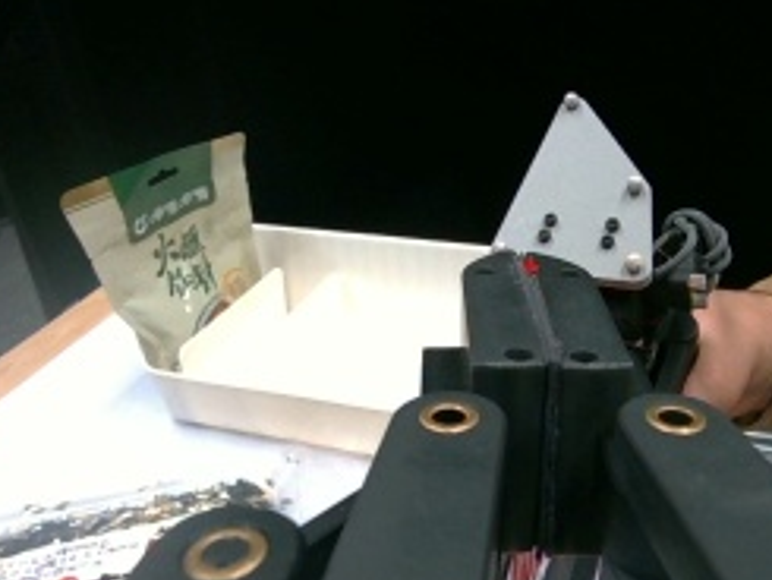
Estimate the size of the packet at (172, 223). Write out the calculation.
Actual size ≈ 11.6 cm
Edges: (148, 159), (210, 321)
Apparent size = √((210 - 148)² + (321 - 159)²) = 173 px
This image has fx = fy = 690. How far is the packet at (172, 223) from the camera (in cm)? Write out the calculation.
Depth = focal length × actual size / apparent size = 690 × 11.6 / 173 = 46.3 cm
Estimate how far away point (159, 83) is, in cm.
123.4
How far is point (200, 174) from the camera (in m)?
0.45
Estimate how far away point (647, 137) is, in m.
0.94
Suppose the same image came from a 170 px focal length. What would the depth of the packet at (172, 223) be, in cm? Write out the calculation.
Depth = focal length × actual size / apparent size = 170 × 11.6 / 173 = 11.4 cm
